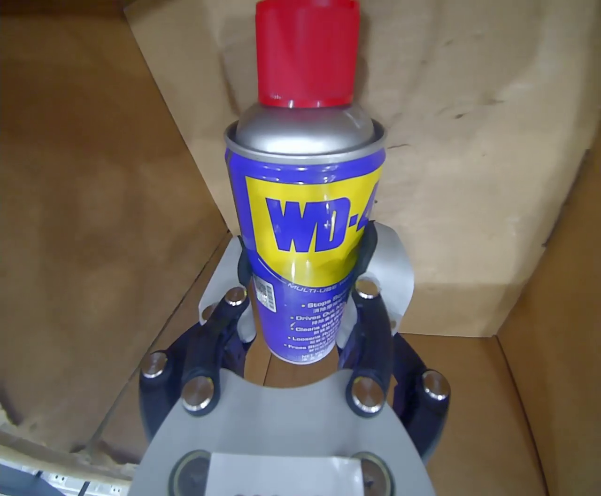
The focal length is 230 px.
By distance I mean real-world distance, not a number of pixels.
<question>Kindly provide the distance between point x=388, y=436 and point x=483, y=199.</question>
<answer>135 mm.</answer>
<question>Camera-to-point x=483, y=199 range?</question>
<answer>123 mm.</answer>
<question>ok so point x=388, y=436 and point x=329, y=219, which one is further away from the camera in this shot</question>
<answer>Point x=329, y=219.</answer>
<question>Estimate the camera's range to point x=384, y=257.</question>
<answer>88 mm.</answer>
<question>What is the direct line distance between point x=329, y=219 and point x=384, y=257?</question>
<answer>29 mm.</answer>
